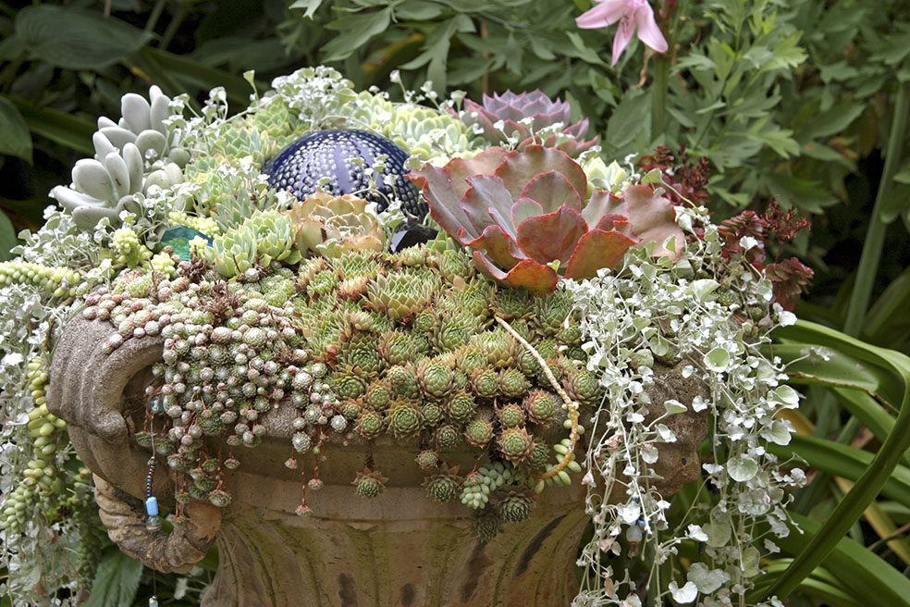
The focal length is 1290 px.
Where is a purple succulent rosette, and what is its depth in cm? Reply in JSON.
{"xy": [541, 216], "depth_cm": 85.7}
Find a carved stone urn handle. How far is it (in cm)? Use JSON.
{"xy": [114, 446], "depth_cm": 84.8}
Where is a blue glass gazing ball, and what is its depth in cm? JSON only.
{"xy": [344, 169], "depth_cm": 98.2}
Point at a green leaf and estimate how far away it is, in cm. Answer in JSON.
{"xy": [77, 36], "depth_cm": 140.4}
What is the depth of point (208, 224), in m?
0.935
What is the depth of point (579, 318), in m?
0.872
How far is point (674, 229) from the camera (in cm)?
91.6
